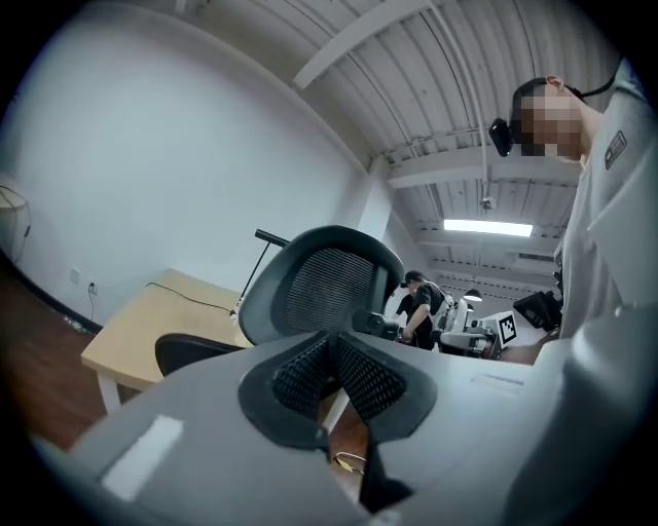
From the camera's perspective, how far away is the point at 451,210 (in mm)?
2257

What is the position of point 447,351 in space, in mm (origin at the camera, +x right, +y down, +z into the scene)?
(216, 174, 221)

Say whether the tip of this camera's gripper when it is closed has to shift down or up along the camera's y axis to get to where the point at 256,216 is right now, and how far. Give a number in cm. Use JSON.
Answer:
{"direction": "up", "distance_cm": 39.9}

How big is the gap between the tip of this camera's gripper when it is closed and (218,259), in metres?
1.240

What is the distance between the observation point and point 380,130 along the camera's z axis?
5.009 feet

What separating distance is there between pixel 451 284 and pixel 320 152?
5.897 m

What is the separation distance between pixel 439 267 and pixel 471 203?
301.1 centimetres

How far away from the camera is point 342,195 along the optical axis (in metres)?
1.755

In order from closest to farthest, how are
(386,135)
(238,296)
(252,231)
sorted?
(238,296) < (252,231) < (386,135)

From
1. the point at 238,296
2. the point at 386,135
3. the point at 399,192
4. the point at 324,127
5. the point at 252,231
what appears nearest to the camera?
the point at 238,296

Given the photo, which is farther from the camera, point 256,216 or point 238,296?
point 256,216

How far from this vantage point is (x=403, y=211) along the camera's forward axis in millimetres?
2690

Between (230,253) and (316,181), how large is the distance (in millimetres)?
1062

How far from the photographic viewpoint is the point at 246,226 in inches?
44.19

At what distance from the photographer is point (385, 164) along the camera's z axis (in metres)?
1.891

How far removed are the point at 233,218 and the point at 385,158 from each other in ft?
6.658

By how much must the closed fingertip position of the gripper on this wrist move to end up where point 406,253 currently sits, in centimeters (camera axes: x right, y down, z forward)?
(160.3, -16.5, 300.8)

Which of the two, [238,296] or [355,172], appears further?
[355,172]

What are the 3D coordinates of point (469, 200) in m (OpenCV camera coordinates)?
(2.154, -0.902, 1.857)

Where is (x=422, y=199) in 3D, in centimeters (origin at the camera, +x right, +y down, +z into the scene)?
(158.6, -102.9, 238.9)

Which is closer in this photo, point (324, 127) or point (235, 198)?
point (235, 198)

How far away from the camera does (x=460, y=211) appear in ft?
7.083

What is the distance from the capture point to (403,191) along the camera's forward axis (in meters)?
2.418

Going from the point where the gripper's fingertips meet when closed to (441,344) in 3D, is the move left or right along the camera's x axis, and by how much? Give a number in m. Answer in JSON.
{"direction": "right", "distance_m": 0.200}

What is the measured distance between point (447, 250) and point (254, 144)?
4658 millimetres

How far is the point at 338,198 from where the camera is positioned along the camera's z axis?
1.718 metres

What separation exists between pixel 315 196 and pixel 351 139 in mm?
908
